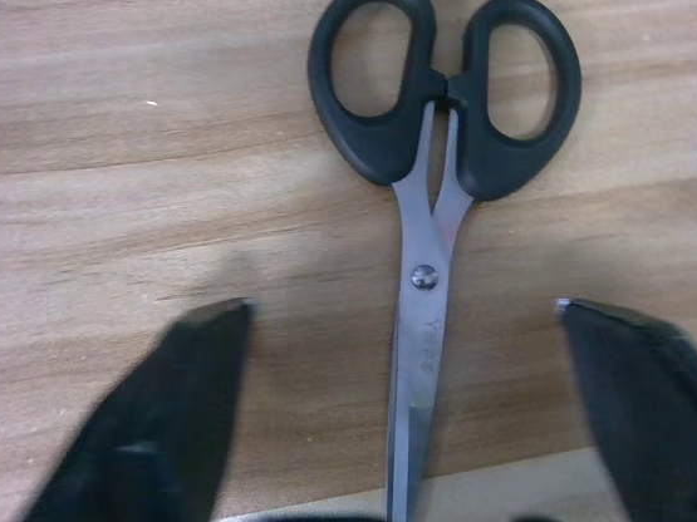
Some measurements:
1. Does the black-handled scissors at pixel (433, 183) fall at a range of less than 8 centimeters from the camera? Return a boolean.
false
